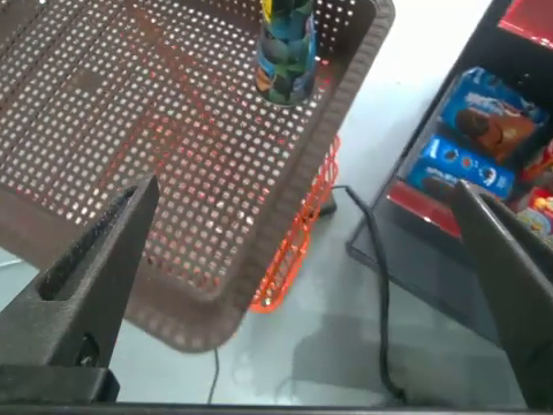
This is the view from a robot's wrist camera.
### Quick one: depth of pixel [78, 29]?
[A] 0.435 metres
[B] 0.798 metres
A

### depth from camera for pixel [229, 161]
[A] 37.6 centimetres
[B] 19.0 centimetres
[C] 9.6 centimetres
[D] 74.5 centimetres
A

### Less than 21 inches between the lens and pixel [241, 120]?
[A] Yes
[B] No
A

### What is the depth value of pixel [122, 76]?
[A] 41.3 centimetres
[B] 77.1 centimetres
A

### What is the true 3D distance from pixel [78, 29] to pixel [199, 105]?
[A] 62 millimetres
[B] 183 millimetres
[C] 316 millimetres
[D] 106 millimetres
B

